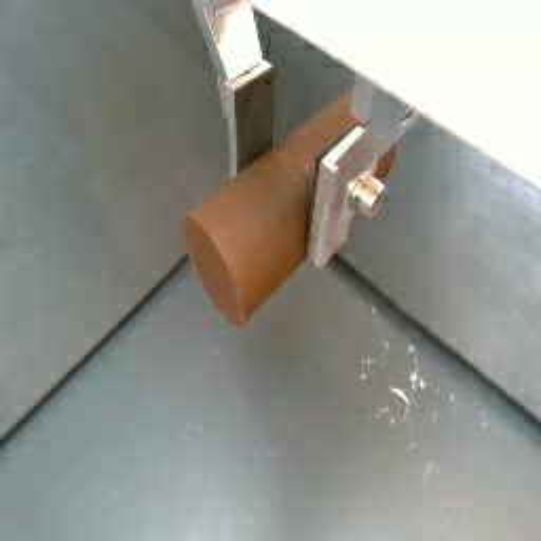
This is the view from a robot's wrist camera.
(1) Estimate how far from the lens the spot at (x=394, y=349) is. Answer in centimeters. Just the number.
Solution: 23.8
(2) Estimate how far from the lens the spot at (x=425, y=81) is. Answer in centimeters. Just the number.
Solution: 6.9
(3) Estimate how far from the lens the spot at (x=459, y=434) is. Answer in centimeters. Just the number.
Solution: 21.1
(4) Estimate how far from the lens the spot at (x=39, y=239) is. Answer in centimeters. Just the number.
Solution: 21.5
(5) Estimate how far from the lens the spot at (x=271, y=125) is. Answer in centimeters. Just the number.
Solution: 14.8
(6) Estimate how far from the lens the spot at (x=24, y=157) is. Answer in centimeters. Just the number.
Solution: 20.9
